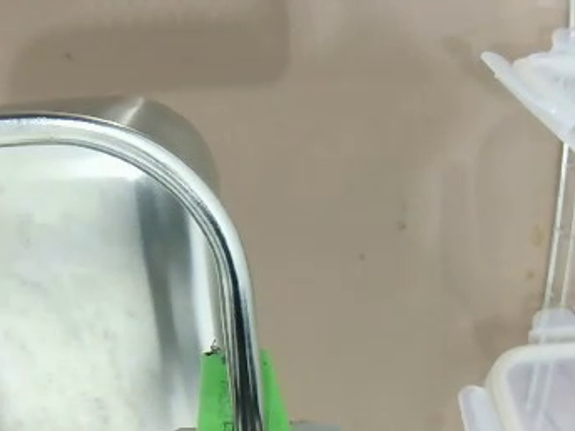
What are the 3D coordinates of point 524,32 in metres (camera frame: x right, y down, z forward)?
(0.124, -0.097, 0.293)

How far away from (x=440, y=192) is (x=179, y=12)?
162 mm

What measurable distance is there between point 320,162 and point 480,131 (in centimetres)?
8.6

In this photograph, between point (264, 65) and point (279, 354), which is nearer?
point (264, 65)

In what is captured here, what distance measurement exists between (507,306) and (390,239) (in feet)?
0.263

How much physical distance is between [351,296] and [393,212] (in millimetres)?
50

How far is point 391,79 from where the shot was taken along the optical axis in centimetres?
29.8

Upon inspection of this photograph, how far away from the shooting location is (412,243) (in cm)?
31.6

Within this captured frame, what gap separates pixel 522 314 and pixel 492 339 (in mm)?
23

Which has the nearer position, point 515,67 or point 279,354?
point 515,67

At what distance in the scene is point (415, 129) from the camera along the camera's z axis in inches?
11.94

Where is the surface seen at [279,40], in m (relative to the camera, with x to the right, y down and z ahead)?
(-0.003, -0.087, 0.293)

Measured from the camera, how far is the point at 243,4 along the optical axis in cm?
28.9

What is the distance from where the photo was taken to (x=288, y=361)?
0.331 m

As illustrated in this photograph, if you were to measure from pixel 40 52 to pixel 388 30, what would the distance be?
0.179 m

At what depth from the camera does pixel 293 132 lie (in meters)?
0.303

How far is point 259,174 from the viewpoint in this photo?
308 mm

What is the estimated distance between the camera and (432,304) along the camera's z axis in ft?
1.061

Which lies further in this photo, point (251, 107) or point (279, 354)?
point (279, 354)

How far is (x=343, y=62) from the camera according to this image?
296 mm

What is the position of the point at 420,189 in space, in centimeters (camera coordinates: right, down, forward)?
(6.9, -1.4, 31.0)
